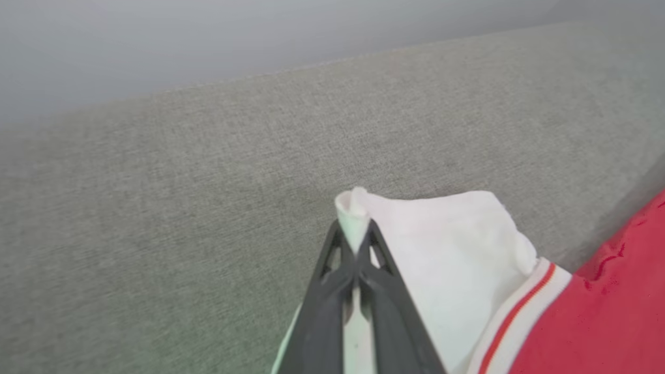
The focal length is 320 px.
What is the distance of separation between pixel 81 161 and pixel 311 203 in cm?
12.5

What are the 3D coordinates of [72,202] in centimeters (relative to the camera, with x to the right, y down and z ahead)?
(-13.1, 0.8, 16.7)

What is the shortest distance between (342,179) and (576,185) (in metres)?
0.170

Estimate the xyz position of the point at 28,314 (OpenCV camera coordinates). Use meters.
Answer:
(-0.135, 0.057, 0.146)

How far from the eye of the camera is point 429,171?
202mm

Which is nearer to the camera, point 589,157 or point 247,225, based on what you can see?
point 247,225

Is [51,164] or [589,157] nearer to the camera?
[51,164]

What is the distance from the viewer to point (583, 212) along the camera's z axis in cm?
20.6

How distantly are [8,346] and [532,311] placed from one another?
248mm

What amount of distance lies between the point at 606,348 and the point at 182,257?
0.239 metres

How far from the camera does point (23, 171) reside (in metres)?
0.171

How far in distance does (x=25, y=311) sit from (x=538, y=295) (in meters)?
0.250

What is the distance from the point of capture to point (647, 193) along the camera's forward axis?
223 millimetres

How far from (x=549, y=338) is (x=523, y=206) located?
0.079 metres

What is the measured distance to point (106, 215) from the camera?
0.548 feet

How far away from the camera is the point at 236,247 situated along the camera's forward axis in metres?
0.168

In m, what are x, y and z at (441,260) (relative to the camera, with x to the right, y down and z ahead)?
(0.057, 0.039, 0.165)

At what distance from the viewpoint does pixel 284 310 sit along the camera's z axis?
0.159 metres

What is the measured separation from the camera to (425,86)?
23.0 cm

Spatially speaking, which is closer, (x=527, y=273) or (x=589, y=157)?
(x=527, y=273)

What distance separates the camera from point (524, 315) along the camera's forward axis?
164 mm
